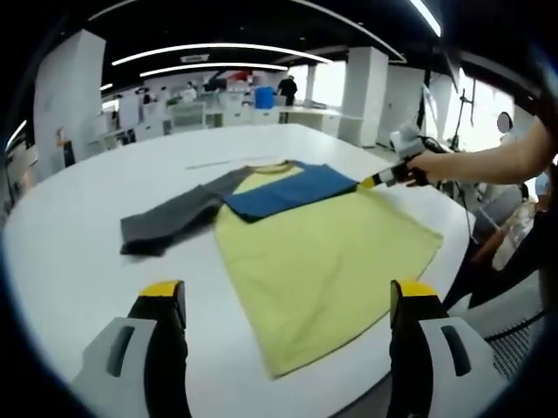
(1) For this photo, is the spot at pixel (204, 225) or the spot at pixel (418, 100) closer to the camera?
Solution: The spot at pixel (204, 225)
(2) Range to the spot at pixel (308, 252), in inches?
Solution: 9.8 in
(3) I'd like the distance from the camera to the spot at pixel (183, 238). Answer in inches.
Solution: 9.8 in
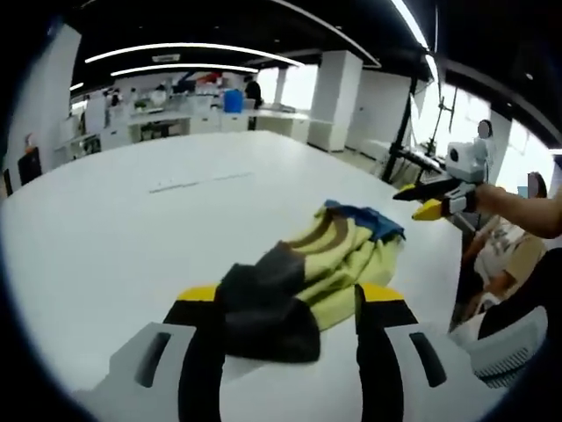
(4) For this photo, is the spot at pixel (172, 83) or the spot at pixel (163, 198) closer to the camera?
Solution: The spot at pixel (163, 198)
(5) Range to the spot at pixel (352, 115), in inches?
Solution: 158.4 in
(6) I'd like the distance from the camera to the spot at pixel (229, 216). Answer in inches.
Solution: 12.9 in
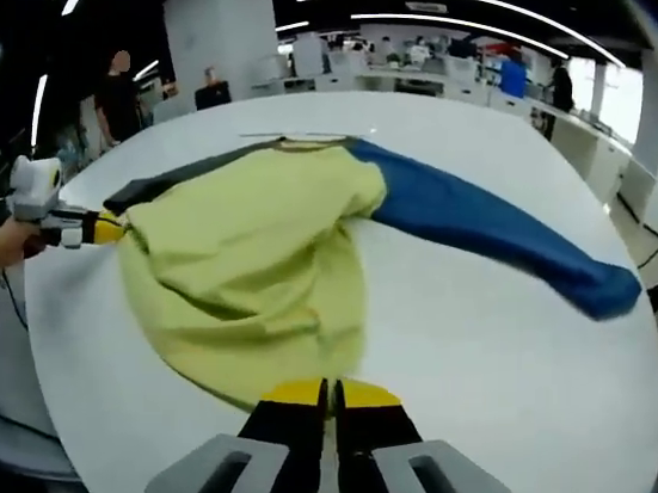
(7) For this photo, is the spot at pixel (265, 383) or the spot at pixel (345, 42) closer to the camera?
Solution: The spot at pixel (265, 383)
(8) Range to the spot at pixel (177, 92), in inches?
Solution: 100.6 in
(9) I'd like the distance from the camera to the spot at pixel (431, 196). Answer in inches.
Solution: 9.0 in
